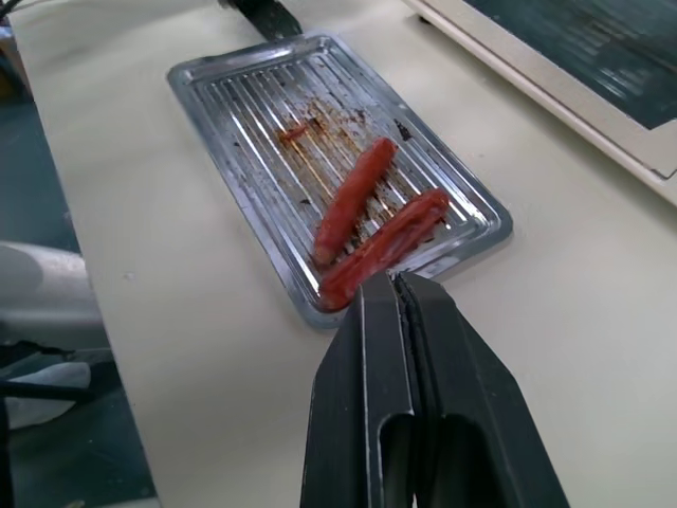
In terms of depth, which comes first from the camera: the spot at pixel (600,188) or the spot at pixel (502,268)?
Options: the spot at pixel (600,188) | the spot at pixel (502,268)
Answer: the spot at pixel (502,268)
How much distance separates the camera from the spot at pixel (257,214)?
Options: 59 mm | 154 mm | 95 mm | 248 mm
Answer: 248 mm
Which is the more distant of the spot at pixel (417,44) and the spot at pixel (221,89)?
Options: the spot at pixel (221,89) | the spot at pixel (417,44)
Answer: the spot at pixel (417,44)
